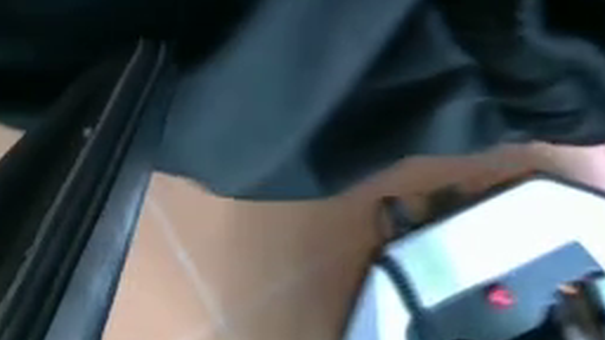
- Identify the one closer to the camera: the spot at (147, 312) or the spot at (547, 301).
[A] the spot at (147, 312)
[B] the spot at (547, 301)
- B
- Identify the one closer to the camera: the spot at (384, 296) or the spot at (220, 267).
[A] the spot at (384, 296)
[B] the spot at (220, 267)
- A
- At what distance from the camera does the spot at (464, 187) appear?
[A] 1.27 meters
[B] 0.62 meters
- A
